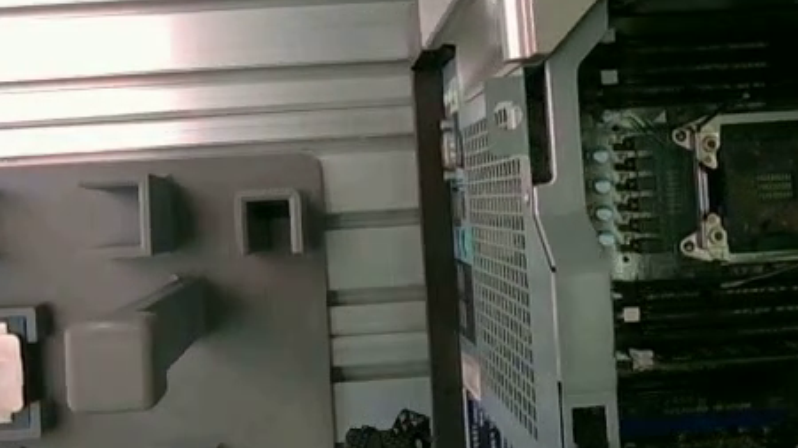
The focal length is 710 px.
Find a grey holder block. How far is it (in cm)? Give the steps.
Pixel: (121, 355)
Opposite edges: (119, 310), (161, 398)
Span in pixels = √((161 - 119)² + (398 - 310)²) = 98 px
Physical span ≈ 3.1 cm
Distance from the camera = focal length · physical span / span in pixels = 710 · 3.1 / 98 = 22.5 cm
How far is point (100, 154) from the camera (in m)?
0.367
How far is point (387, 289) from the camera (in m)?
0.370
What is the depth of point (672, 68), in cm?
35.2
